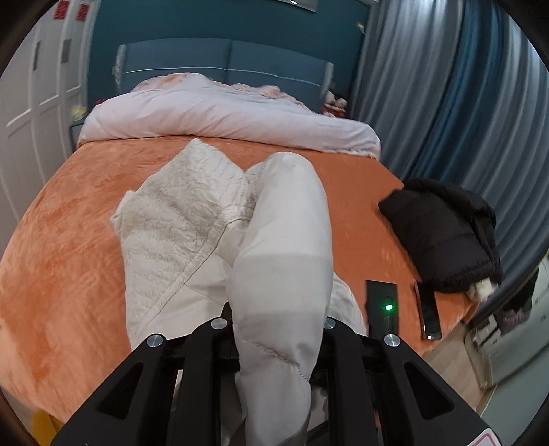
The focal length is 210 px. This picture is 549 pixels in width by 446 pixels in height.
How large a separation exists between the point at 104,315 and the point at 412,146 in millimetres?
1904

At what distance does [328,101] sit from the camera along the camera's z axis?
1817mm

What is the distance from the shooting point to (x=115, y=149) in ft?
2.253

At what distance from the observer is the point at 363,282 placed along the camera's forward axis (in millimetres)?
439

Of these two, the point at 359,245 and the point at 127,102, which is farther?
the point at 127,102

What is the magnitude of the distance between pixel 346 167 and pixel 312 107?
1.148 metres

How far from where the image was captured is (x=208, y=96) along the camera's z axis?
2.709ft

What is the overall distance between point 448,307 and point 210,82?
5.571ft

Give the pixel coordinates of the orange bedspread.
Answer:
[61,240]

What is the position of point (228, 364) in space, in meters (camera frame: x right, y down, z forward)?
(-0.017, 0.048, 0.064)

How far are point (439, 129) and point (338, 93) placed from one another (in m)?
1.234

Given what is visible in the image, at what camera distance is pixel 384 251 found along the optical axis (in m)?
0.539

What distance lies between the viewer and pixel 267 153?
0.861 m

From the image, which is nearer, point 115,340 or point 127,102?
point 115,340

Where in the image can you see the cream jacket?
(191, 219)

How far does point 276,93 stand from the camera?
1.340m

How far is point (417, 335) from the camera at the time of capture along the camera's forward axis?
352 mm

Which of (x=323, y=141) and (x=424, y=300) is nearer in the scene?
(x=424, y=300)

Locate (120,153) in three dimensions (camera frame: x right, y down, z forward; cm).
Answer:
(-64.3, -32.1, 66.6)
